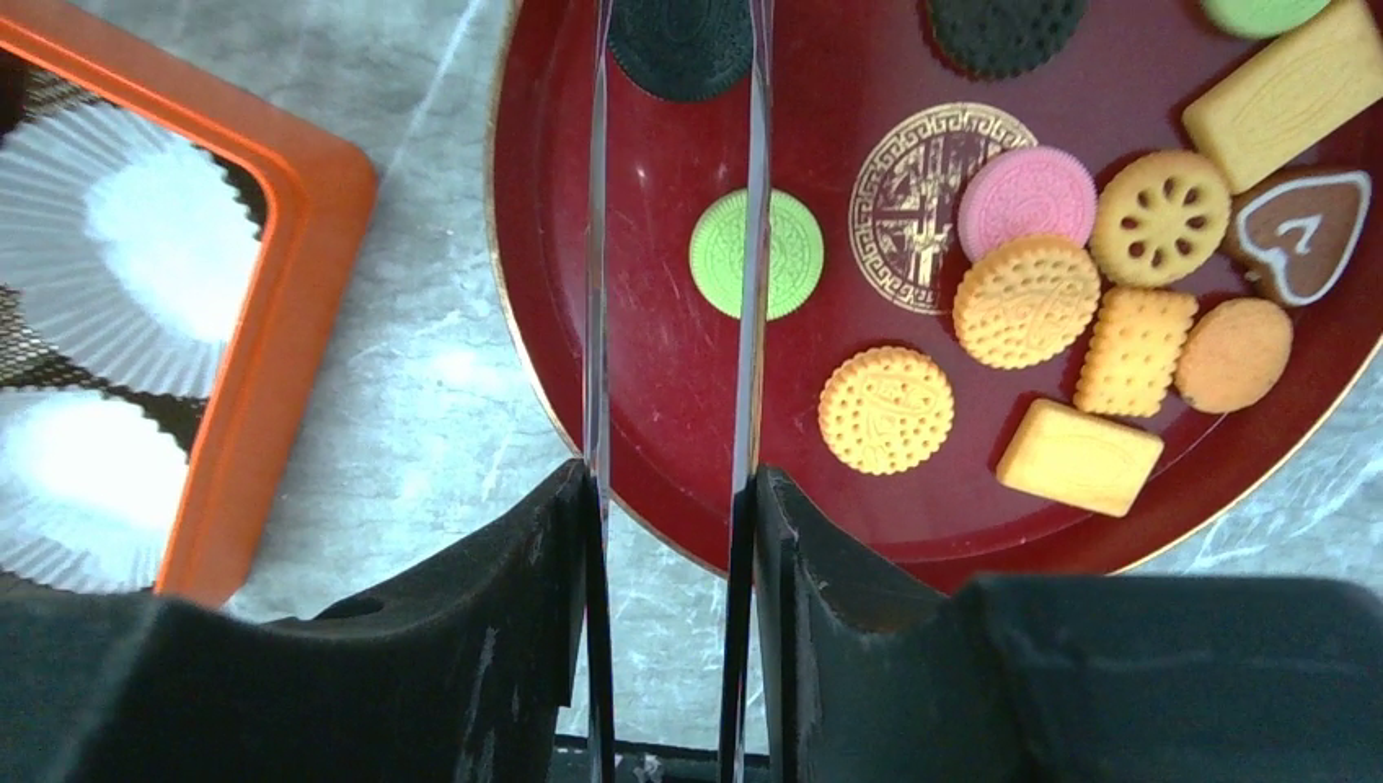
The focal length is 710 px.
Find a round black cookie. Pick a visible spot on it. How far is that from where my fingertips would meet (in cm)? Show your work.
Where the fingertips would meet: at (676, 477), depth ~ 14.9 cm
Round black cookie: at (1000, 36), depth ~ 21.7 cm
Ahead = object depth - fingertip depth = 21.7 - 14.9 = 6.8 cm
Right of the fingertips ~ 9.7 cm
Down from the fingertips ~ -12.7 cm
Distance = sqrt(ahead**2 + right**2 + down**2) = sqrt(6.8**2 + 9.7**2 + (-12.7)**2) = 17.4 cm
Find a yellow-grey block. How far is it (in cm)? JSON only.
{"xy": [1308, 82], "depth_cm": 22.1}
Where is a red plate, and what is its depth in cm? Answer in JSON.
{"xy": [861, 74], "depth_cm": 22.5}
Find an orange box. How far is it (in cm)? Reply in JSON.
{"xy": [309, 170], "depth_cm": 19.6}
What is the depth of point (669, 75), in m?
0.19
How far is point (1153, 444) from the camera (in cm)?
26.6
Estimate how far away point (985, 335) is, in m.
0.24
